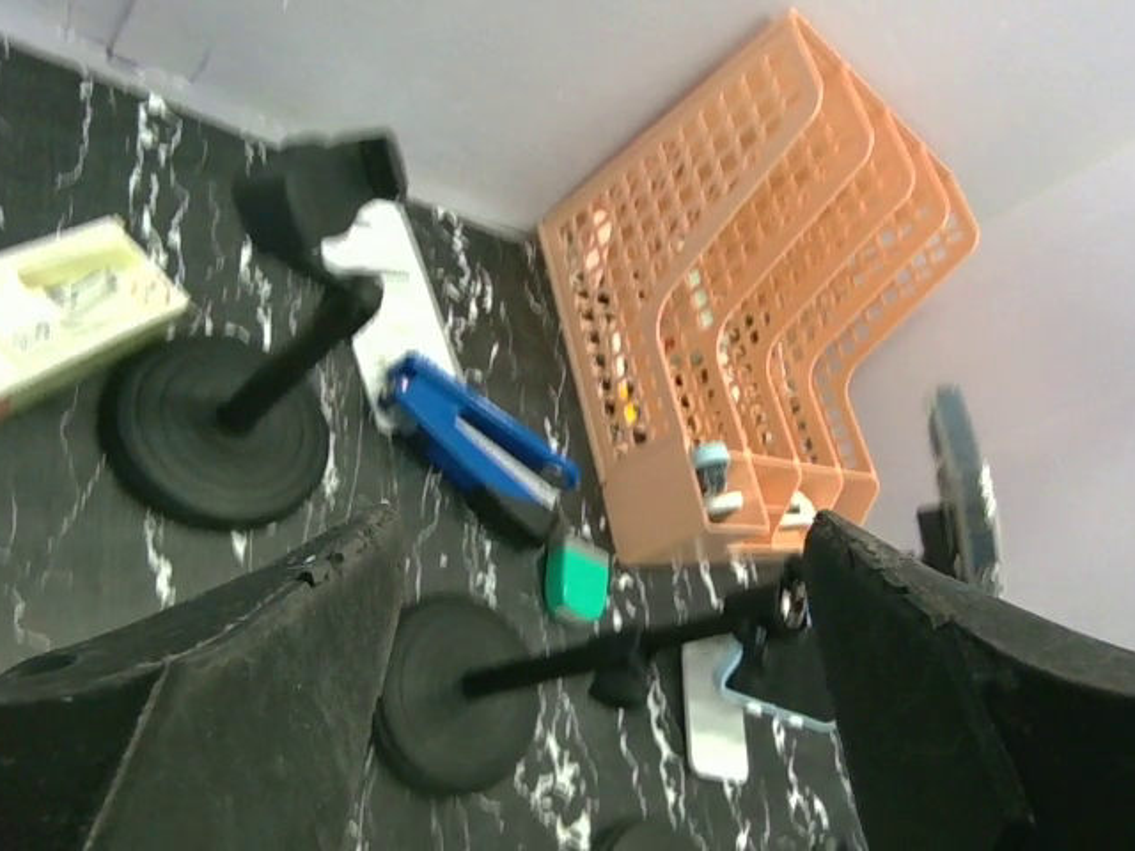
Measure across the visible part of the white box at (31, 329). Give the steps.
True size ≈ 6.4 cm
Opposite edges: (6, 250), (51, 392)
Size in pixels = √((51 − 6)² + (392 − 250)²) = 149 px
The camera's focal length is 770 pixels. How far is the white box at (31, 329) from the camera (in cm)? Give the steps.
Depth = focal length × true size / size in pixels = 770 × 6.4 / 149 = 33.1 cm
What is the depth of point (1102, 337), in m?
0.77
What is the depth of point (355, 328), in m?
0.33
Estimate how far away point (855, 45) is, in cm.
59.1
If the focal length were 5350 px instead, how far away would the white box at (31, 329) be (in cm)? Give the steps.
Depth = focal length × true size / size in pixels = 5350 × 6.4 / 149 = 229.8 cm
